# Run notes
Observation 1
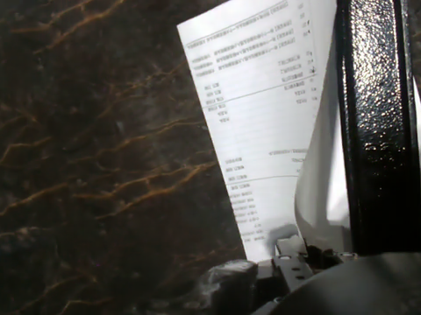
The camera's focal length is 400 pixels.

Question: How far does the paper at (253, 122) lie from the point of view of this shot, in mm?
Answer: 290 millimeters

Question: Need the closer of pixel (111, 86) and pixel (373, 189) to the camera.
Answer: Pixel (373, 189)

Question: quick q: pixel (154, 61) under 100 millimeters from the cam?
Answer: No

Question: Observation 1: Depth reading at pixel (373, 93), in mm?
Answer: 256 millimeters

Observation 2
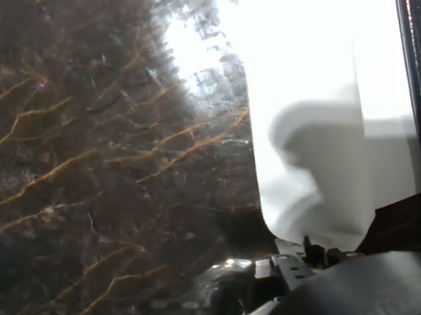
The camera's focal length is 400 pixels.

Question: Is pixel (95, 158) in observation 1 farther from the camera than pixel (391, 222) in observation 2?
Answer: Yes

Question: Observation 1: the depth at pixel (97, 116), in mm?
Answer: 331 millimeters

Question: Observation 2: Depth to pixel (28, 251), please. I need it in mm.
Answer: 330 millimeters

